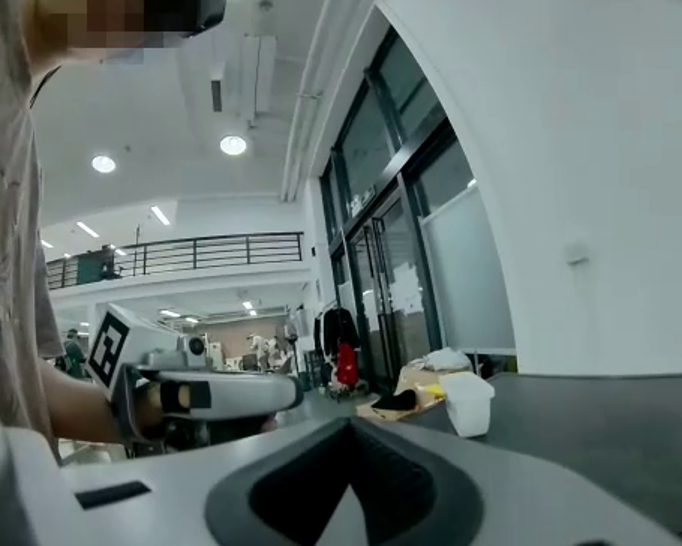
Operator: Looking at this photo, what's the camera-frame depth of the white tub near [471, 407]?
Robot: 0.32 m
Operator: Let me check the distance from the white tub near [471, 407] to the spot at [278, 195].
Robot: 6.75 m
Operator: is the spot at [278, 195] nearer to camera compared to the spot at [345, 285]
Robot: No
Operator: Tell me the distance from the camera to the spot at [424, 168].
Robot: 2.19 m
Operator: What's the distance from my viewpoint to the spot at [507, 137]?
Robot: 0.95 m
